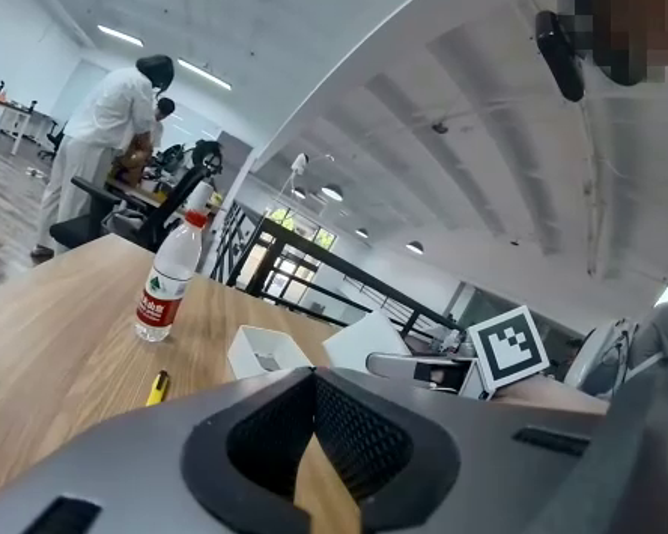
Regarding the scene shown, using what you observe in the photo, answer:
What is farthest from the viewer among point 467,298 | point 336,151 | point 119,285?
point 467,298

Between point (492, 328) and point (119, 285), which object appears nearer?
point (492, 328)

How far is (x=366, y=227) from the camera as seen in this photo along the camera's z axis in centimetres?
632.4

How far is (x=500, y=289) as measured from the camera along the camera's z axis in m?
4.874

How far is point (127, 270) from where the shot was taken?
1.337 feet

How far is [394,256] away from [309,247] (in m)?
5.292

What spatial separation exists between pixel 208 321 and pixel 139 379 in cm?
23.8

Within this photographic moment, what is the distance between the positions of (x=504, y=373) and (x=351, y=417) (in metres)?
0.190

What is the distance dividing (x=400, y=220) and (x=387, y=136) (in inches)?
115.47

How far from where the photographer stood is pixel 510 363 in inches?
7.15

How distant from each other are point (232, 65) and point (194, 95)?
1219 millimetres

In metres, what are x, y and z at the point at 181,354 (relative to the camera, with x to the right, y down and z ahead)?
(-0.249, 0.148, 0.317)

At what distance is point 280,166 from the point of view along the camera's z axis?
557.8 cm

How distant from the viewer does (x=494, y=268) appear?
16.496ft

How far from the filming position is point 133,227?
2.717ft

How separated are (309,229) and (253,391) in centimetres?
600.4

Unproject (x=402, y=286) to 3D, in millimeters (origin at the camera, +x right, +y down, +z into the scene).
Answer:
(1848, 533, 6051)

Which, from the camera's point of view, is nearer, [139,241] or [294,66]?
[139,241]

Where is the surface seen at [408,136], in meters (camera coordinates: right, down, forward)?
(1.312, -2.232, 3.502)

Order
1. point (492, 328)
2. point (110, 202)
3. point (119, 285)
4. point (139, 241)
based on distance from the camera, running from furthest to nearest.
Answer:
point (139, 241), point (110, 202), point (119, 285), point (492, 328)

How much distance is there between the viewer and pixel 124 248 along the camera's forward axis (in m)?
0.473

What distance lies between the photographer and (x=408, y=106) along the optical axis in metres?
2.916

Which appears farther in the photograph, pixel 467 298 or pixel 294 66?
pixel 467 298
